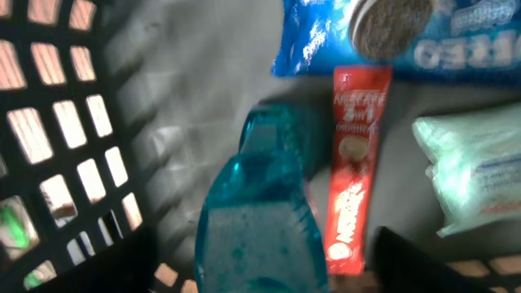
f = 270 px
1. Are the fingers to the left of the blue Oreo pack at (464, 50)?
yes
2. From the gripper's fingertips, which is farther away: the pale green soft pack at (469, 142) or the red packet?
the pale green soft pack
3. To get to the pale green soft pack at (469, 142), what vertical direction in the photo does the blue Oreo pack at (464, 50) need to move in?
down
